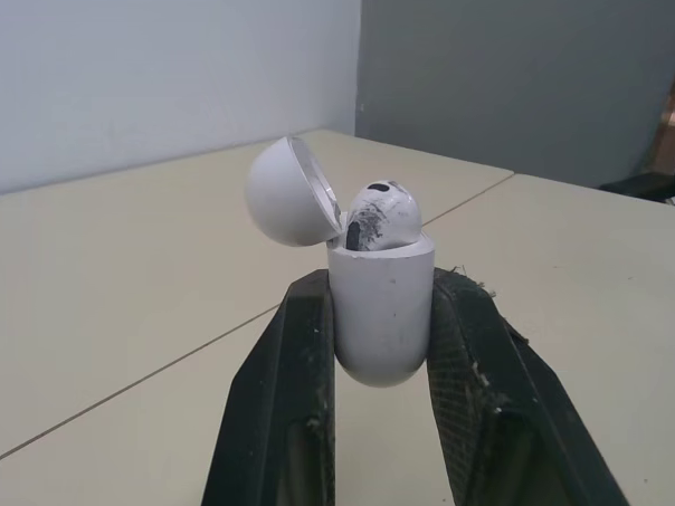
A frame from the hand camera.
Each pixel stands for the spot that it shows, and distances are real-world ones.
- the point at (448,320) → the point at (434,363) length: 1.1 centimeters
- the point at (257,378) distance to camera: 6.4 centimeters
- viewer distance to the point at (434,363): 8.0 centimeters
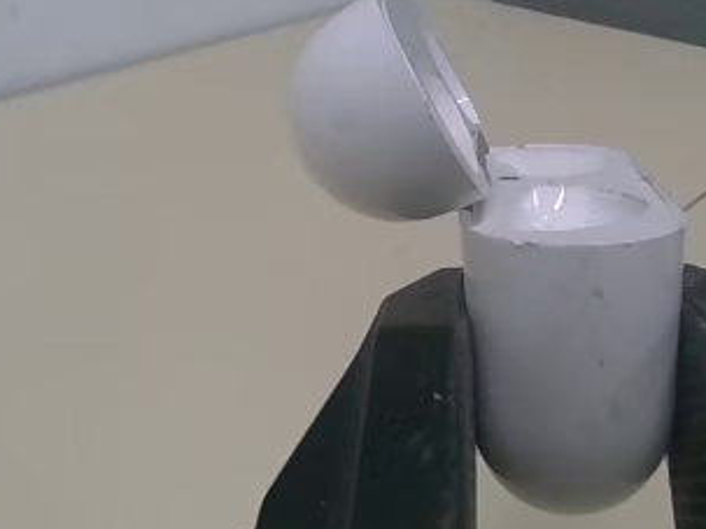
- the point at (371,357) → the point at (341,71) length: 2.4 centimeters
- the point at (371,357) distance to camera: 7.8 centimeters
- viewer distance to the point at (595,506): 8.3 centimeters
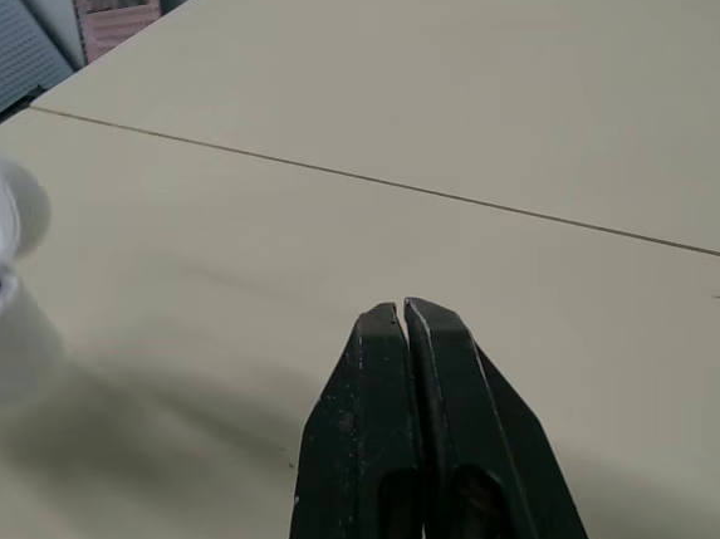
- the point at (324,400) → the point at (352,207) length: 23.5 centimeters
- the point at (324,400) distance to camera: 6.9 centimeters
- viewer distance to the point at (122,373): 25.4 centimeters
